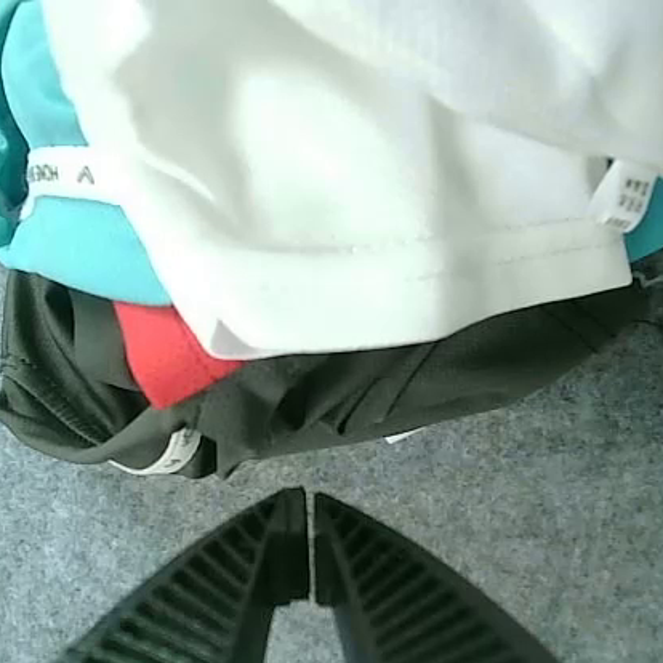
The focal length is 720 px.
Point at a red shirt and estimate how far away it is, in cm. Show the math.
Position in the image: (167, 353)
Endpoints: (150, 308), (200, 392)
Size in pixels = √((200 - 150)² + (392 - 308)²) = 98 px
Real size ≈ 1.8 cm
Depth = focal length · real size / size in pixels = 720 · 1.8 / 98 = 13.2 cm
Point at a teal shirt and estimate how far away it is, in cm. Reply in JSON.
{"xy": [48, 226], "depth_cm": 16.0}
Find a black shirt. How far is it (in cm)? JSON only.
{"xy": [367, 393], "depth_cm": 20.6}
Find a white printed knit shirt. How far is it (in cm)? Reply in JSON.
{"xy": [367, 146], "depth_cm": 11.6}
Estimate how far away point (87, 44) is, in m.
0.09
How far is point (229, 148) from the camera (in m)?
0.12
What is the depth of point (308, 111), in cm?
11.5
